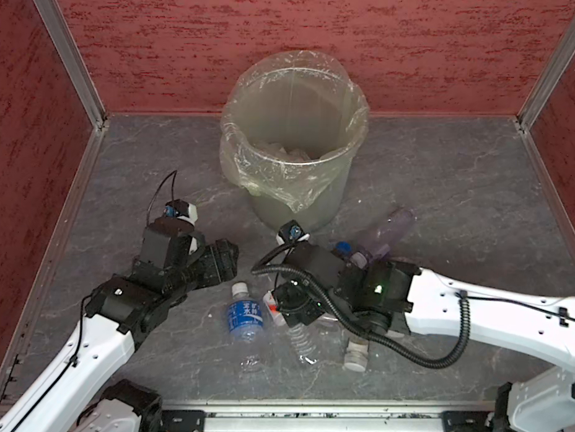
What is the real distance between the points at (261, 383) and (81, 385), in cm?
41.1
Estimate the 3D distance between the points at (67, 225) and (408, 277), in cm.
86.0
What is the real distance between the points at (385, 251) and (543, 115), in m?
0.622
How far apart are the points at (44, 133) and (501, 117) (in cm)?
116.8
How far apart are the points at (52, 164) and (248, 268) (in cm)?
53.5
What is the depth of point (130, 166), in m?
1.134
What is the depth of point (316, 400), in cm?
80.4
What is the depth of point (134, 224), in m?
1.035
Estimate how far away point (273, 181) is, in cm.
79.3
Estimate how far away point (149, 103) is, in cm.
125.0
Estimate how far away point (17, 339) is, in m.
0.919
